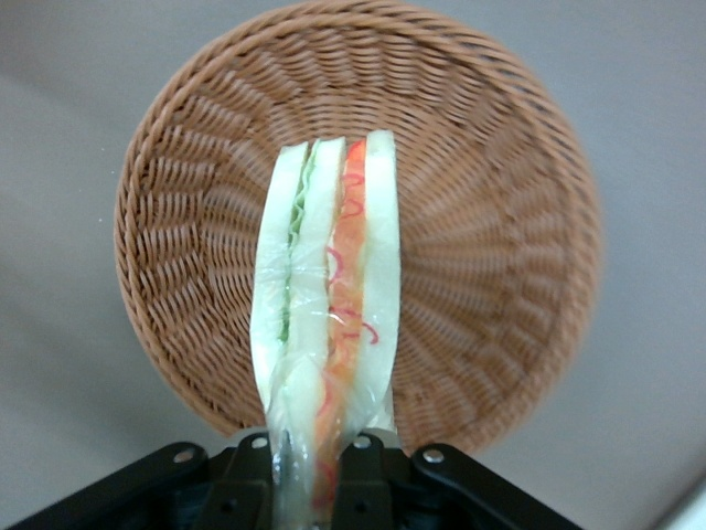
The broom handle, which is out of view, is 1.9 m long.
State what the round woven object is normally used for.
Holding or carrying things
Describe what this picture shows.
A black gripper holds a wrapped sandwich with white bread and green and orange fillings above a round woven basket on a pale grey surface.
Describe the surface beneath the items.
It is a plain, pale grey surface.
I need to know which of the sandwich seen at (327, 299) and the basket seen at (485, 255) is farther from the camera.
The basket lies farther out.
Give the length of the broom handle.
The broom handle is 1.9 m long.
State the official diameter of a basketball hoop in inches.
A regulation basketball hoop is 18 inches in diameter.
